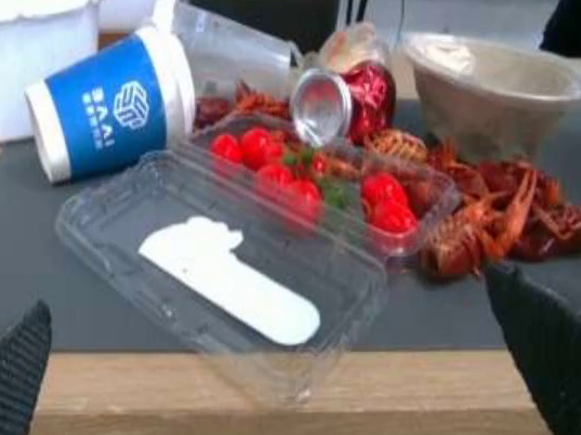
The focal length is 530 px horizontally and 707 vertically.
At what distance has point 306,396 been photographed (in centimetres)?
23.7

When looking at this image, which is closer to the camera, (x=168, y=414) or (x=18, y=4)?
(x=168, y=414)

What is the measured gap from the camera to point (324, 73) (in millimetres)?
432

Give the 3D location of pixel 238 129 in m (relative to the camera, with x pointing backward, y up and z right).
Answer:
(-0.434, 0.054, -0.043)

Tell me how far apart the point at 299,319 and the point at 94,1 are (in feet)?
1.03

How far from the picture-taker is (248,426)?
0.761 ft

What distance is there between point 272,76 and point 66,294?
1.016 feet

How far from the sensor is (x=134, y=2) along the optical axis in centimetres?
73.9

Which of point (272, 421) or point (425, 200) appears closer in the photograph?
point (272, 421)

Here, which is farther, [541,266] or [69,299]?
[541,266]

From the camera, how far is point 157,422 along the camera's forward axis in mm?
223

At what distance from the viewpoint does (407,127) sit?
1.855 ft

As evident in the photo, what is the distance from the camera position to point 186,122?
40.7cm

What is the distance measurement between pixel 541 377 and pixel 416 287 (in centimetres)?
21.6

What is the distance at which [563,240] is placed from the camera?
1.182 feet

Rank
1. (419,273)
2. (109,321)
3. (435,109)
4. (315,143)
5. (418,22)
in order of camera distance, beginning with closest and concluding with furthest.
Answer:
(109,321)
(419,273)
(315,143)
(435,109)
(418,22)

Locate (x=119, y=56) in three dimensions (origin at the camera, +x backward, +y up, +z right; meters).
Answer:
(-0.389, 0.091, -0.129)

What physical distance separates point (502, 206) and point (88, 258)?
27.0 centimetres

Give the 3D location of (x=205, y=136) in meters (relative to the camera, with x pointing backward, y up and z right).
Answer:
(-0.420, 0.048, -0.068)

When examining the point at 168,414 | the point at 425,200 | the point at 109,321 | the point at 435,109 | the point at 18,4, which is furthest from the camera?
the point at 18,4

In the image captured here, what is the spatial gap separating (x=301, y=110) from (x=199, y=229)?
146 millimetres

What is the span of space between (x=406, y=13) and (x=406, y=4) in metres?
0.03

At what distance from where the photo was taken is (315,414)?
0.24 metres
